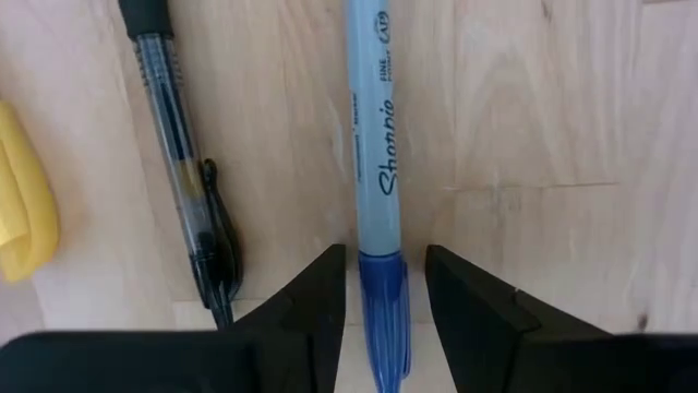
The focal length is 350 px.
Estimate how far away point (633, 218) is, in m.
0.09
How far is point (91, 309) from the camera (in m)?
0.11
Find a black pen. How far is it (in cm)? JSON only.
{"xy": [180, 143], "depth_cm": 9.0}
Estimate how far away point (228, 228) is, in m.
0.10
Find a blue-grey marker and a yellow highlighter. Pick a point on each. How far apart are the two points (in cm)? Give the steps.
Blue-grey marker: pixel (376, 143), depth ≈ 8.3 cm
Yellow highlighter: pixel (27, 207), depth ≈ 10.3 cm
Gap in the image plane ≈ 10.3 cm
Depth gap = 10.3 - 8.3 = 2.0 cm
Straight-line distance = sqrt(gap in the image plane^2 + depth gap^2) = sqrt(10.3^2 + 2.0^2) = 10.5 cm
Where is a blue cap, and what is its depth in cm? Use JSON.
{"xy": [384, 318], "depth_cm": 9.6}
